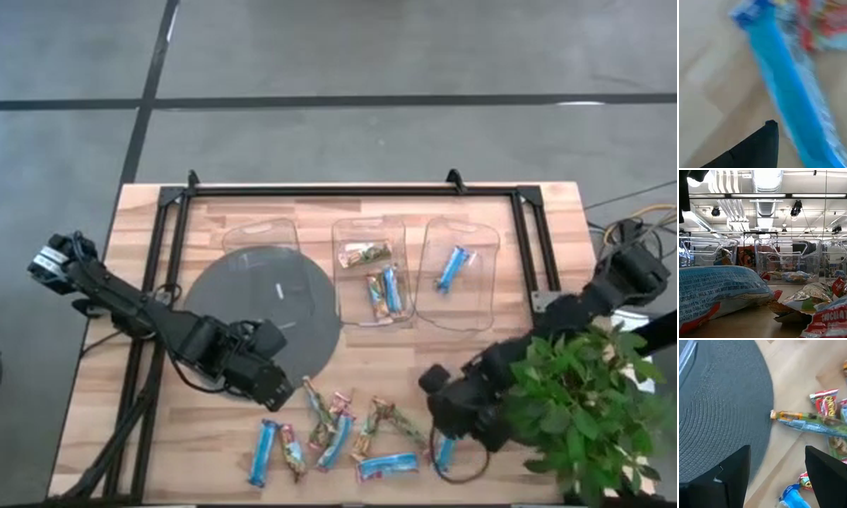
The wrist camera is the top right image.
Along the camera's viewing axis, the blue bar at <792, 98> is 13.8 cm out.
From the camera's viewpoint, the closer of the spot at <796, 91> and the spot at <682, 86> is the spot at <796, 91>.
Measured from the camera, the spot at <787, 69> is 13.8 cm away.
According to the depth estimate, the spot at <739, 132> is 16.7 cm from the camera.
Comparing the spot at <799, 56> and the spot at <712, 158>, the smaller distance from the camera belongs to the spot at <799, 56>.
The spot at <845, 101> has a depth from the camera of 14.5 cm.
